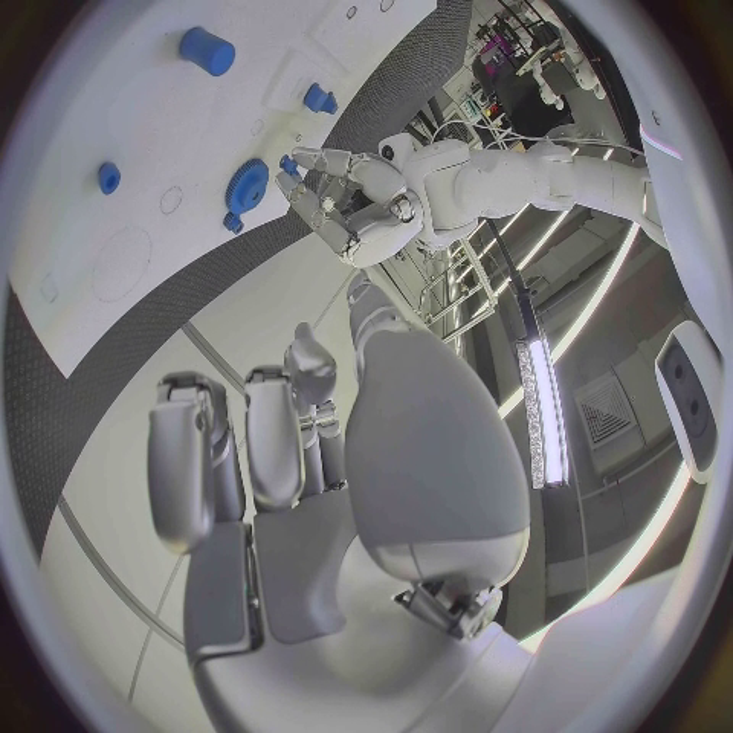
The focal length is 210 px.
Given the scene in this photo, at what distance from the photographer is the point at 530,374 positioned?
491mm

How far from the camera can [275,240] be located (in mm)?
417

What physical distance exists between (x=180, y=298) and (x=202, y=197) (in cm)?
14.1

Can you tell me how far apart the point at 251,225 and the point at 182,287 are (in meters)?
0.134

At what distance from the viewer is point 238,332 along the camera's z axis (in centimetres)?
96.9

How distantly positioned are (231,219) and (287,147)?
10.6 centimetres

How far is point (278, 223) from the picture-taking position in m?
0.369

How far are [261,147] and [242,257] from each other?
0.202 meters

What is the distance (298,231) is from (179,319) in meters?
0.368

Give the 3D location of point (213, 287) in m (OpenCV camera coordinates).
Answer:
(-0.264, -0.113, 0.306)

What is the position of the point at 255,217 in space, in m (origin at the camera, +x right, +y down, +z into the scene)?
(-0.167, -0.191, 0.274)

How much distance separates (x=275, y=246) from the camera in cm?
44.5

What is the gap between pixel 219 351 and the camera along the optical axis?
91.1cm

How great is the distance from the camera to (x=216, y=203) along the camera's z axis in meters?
0.175

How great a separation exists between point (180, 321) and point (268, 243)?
22.7 centimetres

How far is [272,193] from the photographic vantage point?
0.861 ft

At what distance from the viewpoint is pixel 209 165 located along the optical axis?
129mm

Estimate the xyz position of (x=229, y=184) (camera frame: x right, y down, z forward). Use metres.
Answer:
(-0.147, -0.165, 0.171)
